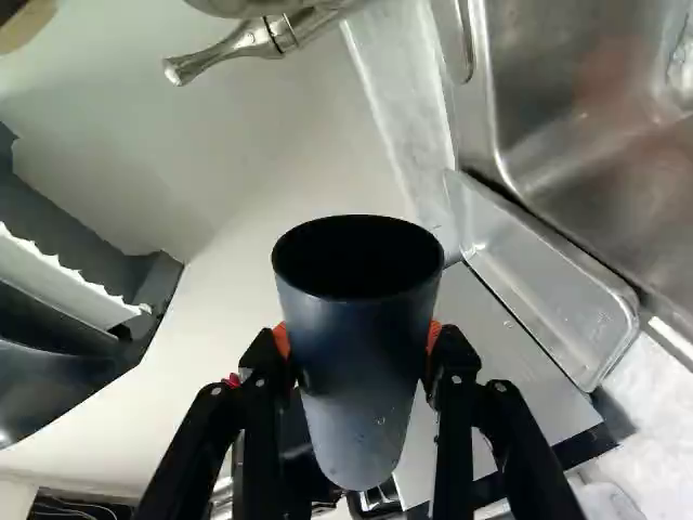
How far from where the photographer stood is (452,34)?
0.27 m

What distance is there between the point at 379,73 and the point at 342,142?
0.11 m

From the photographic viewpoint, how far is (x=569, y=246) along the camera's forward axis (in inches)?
9.93

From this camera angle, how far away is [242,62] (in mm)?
328

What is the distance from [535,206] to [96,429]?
1236 millimetres

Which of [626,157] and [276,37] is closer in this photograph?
[276,37]

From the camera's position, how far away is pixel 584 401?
34.3 cm

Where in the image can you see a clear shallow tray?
(547, 287)

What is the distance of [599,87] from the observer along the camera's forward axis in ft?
0.93

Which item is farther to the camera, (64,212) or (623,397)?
(64,212)

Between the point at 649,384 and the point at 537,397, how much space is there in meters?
0.13

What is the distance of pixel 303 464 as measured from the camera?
51.0 cm

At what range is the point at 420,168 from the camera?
0.45 m

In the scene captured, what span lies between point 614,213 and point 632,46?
0.18 metres

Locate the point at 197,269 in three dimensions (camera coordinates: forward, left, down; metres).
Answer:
(0.502, 0.308, -0.001)

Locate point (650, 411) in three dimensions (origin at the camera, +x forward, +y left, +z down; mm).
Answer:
(277, -330, 159)

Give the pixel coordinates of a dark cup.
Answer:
(362, 378)

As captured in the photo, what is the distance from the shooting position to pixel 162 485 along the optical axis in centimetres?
8.3

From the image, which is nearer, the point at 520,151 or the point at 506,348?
the point at 520,151
